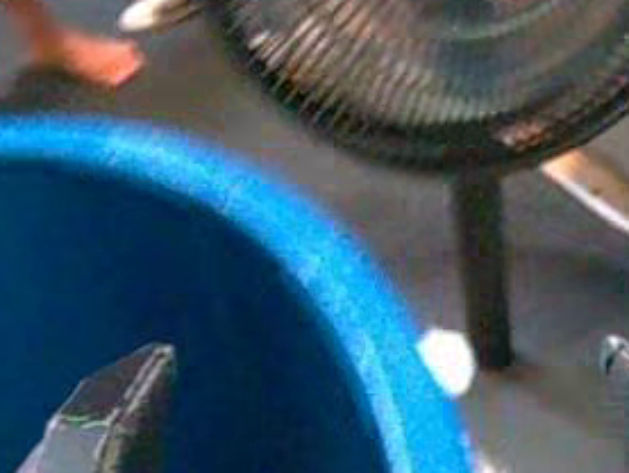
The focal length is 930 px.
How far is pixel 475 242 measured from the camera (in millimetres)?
728

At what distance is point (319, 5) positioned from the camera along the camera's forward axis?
1.553ft

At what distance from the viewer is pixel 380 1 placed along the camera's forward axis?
18.56 inches

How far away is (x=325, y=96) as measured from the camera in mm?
486

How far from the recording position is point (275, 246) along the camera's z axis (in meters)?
0.185

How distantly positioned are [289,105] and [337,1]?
0.191ft

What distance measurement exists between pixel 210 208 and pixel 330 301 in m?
0.045

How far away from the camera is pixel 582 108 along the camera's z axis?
509mm

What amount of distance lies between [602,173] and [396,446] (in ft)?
2.830

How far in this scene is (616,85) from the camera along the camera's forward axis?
510mm

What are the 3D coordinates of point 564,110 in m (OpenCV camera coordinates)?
(0.135, -0.068, 0.508)

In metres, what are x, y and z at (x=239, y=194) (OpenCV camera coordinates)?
(-0.016, -0.009, 0.199)

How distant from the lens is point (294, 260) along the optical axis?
18.1 cm

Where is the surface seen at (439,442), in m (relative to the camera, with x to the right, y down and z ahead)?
(0.019, 0.032, 0.144)

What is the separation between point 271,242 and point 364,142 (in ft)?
1.010

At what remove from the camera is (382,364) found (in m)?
0.157
